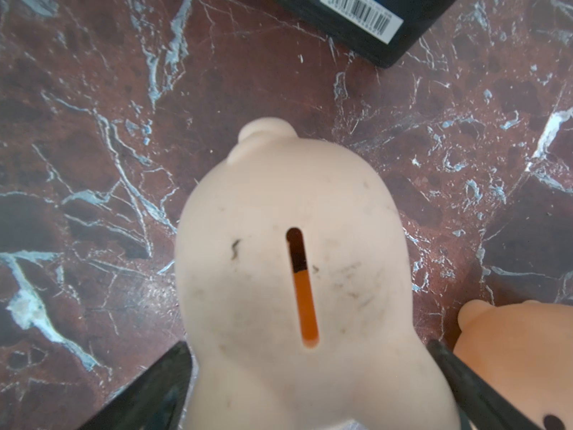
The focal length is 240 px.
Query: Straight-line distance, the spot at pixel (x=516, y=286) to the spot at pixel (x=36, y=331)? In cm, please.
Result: The Euclidean distance from the spot at pixel (x=516, y=286) to the spot at pixel (x=36, y=331) measures 34.3 cm.
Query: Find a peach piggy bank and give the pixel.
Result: (x=558, y=368)
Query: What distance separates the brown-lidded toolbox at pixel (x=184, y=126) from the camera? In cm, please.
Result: This image doesn't seem to have a brown-lidded toolbox in it.
